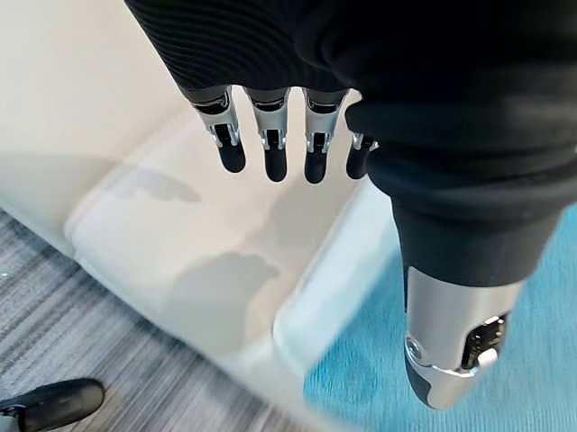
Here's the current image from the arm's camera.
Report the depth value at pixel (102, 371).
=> Pixel (102, 371) sits about 49.9 cm away.
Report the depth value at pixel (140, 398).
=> Pixel (140, 398) sits about 51.4 cm away.
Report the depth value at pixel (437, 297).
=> Pixel (437, 297) sits about 6.6 cm away.
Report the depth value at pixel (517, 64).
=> Pixel (517, 64) sits about 3.7 cm away.
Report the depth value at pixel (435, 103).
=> Pixel (435, 103) sits about 4.4 cm away.
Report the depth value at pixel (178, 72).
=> Pixel (178, 72) sits about 9.0 cm away.
